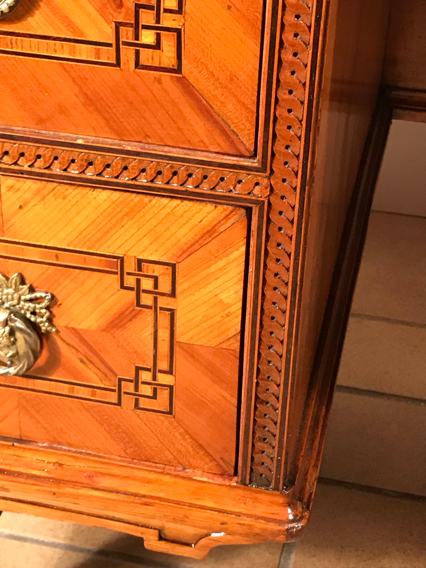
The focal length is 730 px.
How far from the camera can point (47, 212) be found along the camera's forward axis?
54 centimetres

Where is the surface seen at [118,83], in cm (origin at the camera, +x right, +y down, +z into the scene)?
(-6, -13, 48)

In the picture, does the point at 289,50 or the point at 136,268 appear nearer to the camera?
the point at 289,50

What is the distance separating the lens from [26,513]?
0.66 m

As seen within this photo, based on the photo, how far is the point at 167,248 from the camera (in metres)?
0.53

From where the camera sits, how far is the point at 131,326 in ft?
1.86

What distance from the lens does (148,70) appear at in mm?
473

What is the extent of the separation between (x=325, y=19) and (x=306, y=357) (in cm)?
33

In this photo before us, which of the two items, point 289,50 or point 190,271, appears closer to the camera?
point 289,50

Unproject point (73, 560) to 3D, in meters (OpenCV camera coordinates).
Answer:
(-0.15, 0.29, 0.76)

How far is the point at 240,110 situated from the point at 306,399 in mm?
352

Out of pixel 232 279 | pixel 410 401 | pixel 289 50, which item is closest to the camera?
pixel 289 50

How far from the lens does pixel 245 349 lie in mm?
557

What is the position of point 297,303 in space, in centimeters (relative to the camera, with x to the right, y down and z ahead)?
(6, 1, 53)

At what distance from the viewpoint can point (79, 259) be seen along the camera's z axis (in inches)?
21.7

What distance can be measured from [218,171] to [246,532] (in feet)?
1.00

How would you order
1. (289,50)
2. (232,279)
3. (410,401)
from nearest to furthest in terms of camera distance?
(289,50)
(232,279)
(410,401)

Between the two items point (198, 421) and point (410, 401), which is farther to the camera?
point (410, 401)

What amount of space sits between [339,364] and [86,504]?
0.39 metres

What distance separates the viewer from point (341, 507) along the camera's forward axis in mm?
814

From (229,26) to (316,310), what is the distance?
1.14 feet

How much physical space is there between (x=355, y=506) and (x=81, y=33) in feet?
1.93

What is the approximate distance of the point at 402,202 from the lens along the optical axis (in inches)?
55.5
